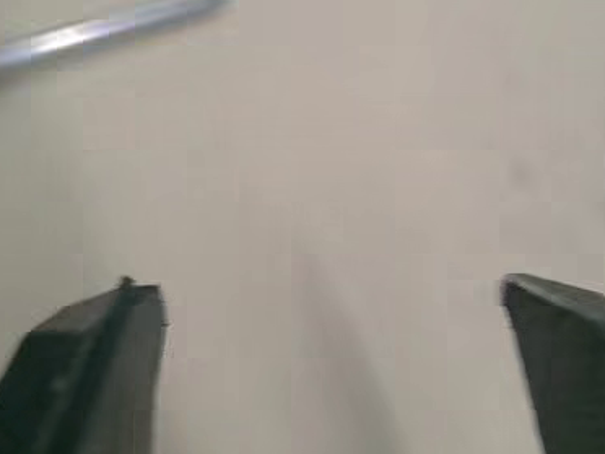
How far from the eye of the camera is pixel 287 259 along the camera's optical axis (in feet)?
0.495

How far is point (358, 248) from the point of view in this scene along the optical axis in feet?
0.506

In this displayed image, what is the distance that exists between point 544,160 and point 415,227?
1.76 inches

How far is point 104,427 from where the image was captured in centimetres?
6.5

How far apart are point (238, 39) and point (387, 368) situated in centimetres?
9.5

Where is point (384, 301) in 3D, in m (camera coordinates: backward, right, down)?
(-0.149, 0.019, 0.017)

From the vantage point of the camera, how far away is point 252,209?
0.155 metres

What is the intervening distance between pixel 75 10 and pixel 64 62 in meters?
0.017

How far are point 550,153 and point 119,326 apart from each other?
0.452ft

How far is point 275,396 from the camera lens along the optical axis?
0.449 ft

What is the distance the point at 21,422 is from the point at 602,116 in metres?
0.174

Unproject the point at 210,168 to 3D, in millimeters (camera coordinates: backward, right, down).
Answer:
(-158, -23, -15)

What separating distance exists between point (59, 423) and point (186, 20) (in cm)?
13.6

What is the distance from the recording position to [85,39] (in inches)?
6.49

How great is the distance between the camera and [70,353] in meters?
0.069

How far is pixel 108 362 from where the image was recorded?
6.9cm

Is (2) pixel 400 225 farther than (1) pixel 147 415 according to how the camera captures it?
Yes

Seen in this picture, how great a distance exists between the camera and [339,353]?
143 millimetres

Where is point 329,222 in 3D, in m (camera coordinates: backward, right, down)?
(-0.156, 0.006, -0.001)
